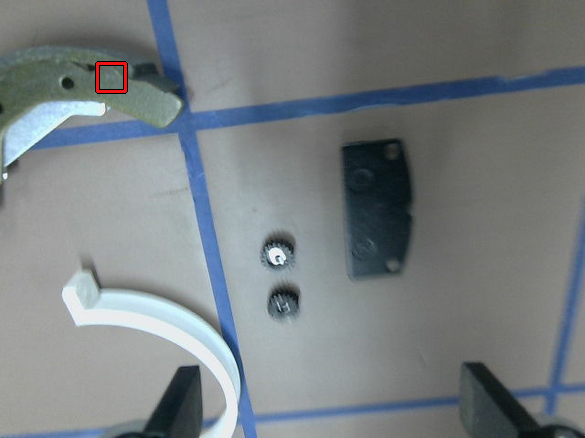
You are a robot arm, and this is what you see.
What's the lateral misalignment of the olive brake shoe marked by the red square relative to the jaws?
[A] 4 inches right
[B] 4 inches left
[B]
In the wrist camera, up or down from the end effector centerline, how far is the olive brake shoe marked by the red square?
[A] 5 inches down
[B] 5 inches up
[B]
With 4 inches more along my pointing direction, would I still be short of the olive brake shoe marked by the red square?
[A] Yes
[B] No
[B]
